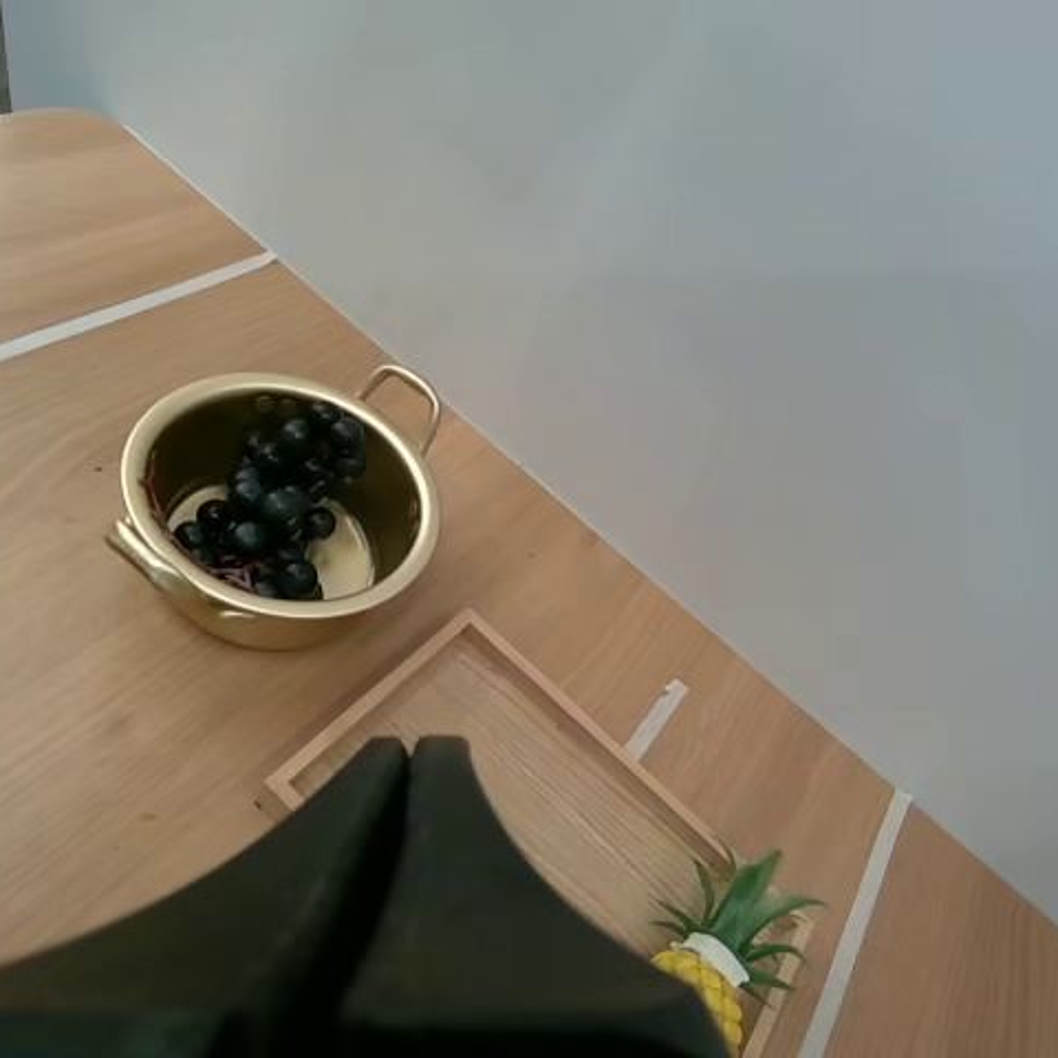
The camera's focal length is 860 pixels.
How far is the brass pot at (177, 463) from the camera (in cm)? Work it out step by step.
Actual span ≈ 16.1 cm
Edge pixels: (126, 508), (439, 508)
Apparent span = 439 - 126 = 313 px
Depth = focal length × actual span / apparent span = 860 × 16.1 / 313 = 44.2 cm
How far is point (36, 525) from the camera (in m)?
0.461
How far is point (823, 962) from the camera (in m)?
0.477
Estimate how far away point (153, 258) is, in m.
0.624
